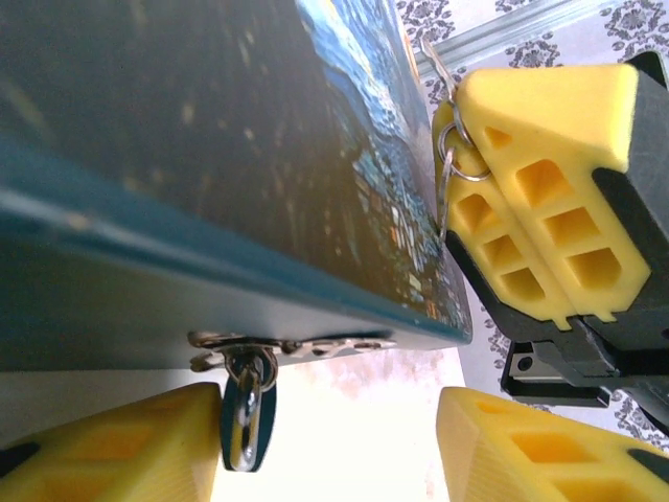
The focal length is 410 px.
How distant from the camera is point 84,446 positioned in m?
0.065

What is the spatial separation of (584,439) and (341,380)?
0.152m

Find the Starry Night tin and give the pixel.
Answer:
(209,167)

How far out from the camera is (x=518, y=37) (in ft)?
2.127

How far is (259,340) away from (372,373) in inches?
7.67

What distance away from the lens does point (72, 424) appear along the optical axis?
0.230 ft

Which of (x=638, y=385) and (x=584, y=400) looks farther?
(x=584, y=400)

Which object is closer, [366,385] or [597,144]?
[597,144]

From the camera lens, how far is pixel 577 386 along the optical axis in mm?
130

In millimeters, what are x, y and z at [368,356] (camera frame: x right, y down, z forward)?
(25, 62, 253)

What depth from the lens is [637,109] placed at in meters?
0.088

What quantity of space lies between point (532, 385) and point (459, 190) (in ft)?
0.267

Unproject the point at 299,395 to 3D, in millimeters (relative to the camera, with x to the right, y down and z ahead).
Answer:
(-12, 59, 171)

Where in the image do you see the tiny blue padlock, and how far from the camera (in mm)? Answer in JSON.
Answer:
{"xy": [246, 424], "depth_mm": 76}

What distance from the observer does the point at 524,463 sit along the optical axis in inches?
2.36

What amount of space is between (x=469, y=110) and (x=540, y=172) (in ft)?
0.074

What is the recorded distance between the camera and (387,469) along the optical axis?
235mm

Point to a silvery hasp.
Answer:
[303,346]

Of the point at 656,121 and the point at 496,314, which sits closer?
the point at 656,121

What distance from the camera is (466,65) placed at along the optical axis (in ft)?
2.244
